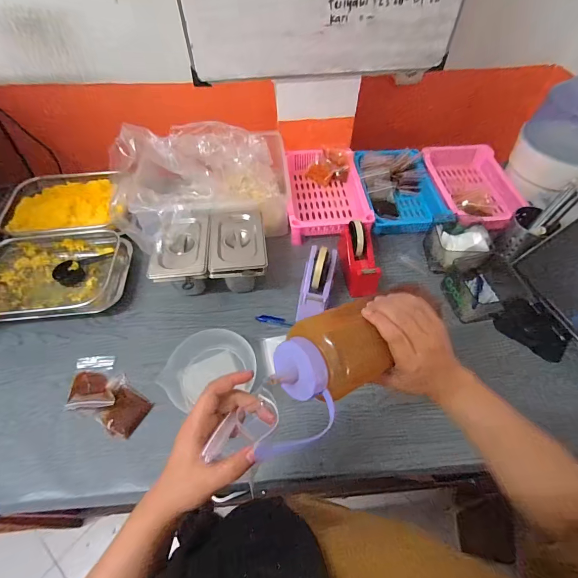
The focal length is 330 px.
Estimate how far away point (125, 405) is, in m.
0.59
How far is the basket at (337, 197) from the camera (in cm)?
86.6
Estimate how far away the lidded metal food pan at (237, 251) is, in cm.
71.3
